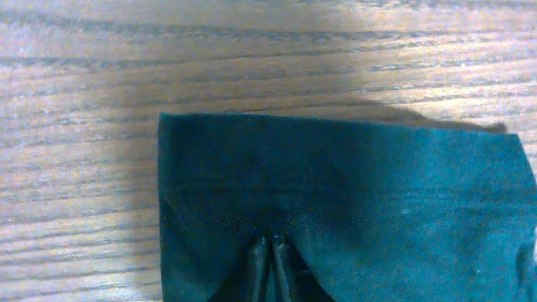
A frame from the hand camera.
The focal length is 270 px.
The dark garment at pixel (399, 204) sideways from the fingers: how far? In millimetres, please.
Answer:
Right by 48 millimetres.
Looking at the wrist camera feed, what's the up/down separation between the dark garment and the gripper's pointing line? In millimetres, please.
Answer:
Up by 11 millimetres.
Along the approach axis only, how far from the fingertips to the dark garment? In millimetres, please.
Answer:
11 millimetres.
